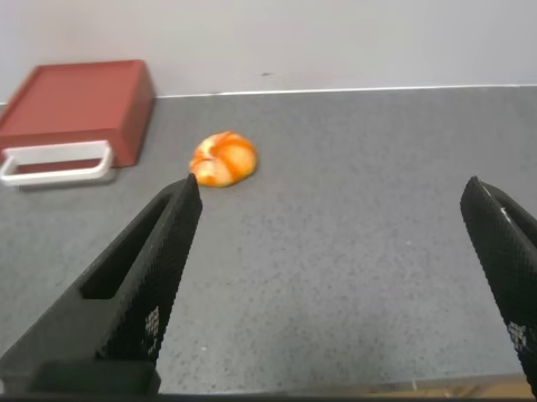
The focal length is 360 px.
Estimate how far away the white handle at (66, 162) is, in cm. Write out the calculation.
True size ~ 15.8 cm
Opposite edges: (1, 168), (112, 159)
Apparent size = sqrt((112 - 1)**2 + (168 - 159)**2) = 111 px
Depth = focal length * true size / apparent size = 360 * 15.8 / 111 = 51.2 cm
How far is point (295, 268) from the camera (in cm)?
46.4
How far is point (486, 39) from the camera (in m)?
0.684
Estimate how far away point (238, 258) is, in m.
0.473
